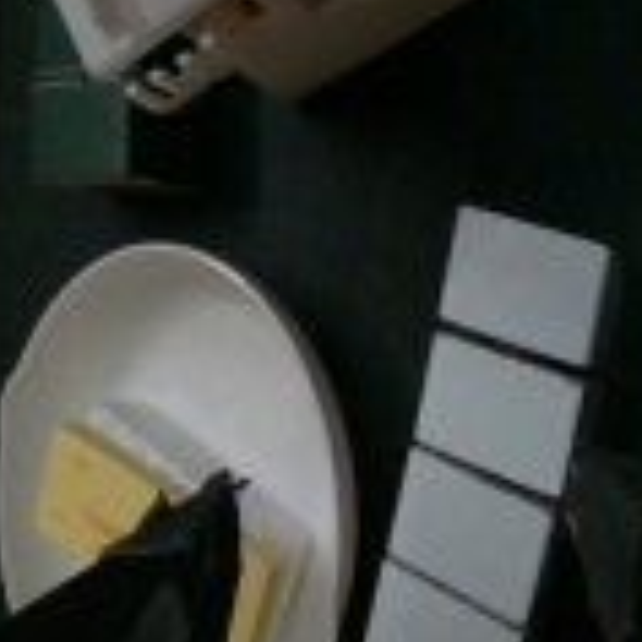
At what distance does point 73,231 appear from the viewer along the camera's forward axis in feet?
1.007

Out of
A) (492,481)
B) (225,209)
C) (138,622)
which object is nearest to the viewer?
(138,622)

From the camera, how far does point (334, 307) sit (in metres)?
0.255

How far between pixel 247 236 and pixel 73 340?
0.189 ft

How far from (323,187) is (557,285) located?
0.084m

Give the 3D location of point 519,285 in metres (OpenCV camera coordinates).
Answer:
(0.048, -0.006, 0.204)

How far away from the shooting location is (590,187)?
0.225 metres

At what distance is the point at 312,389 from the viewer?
219 mm

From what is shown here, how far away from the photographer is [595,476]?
0.428 feet

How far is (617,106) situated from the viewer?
0.731ft

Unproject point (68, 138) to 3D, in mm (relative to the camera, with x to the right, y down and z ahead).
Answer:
(-70, -37, 244)

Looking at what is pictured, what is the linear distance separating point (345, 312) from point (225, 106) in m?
0.066

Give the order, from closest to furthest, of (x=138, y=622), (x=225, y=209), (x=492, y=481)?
1. (x=138, y=622)
2. (x=492, y=481)
3. (x=225, y=209)

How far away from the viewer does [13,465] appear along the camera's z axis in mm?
268

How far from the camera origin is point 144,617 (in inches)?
3.81

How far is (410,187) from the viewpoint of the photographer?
0.808 feet

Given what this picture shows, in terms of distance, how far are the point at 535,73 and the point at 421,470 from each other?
8.8 centimetres

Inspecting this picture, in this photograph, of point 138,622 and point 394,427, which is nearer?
point 138,622

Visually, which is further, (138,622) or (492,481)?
(492,481)

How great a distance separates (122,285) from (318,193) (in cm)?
6.1

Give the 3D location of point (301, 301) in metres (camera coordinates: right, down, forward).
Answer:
(-0.006, -0.004, 0.261)

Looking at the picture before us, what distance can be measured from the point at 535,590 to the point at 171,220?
15.2 cm

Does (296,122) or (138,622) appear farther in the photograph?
(296,122)
